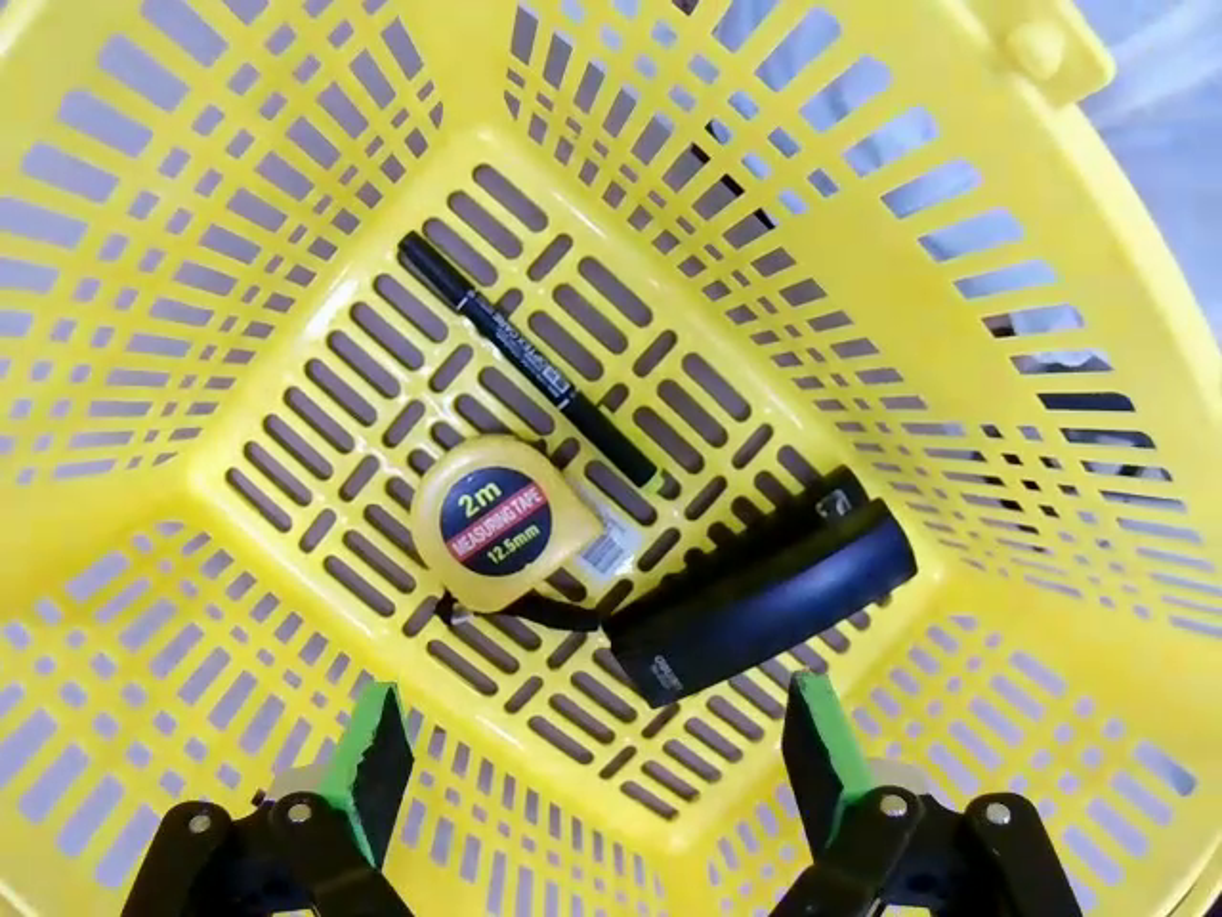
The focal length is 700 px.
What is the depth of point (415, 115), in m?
0.199
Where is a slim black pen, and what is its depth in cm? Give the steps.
Location: (520, 348)
Opposite edges: (403, 240), (652, 478)
Size in the image = sqrt((652 - 403)**2 + (478 - 240)**2) = 344 px
Actual size ~ 12.7 cm
Depth = focal length * actual size / size in the image = 700 * 12.7 / 344 = 25.8 cm
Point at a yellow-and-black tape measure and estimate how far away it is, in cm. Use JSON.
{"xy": [501, 528], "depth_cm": 24.2}
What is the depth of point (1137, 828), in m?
0.150
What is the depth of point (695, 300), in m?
0.253
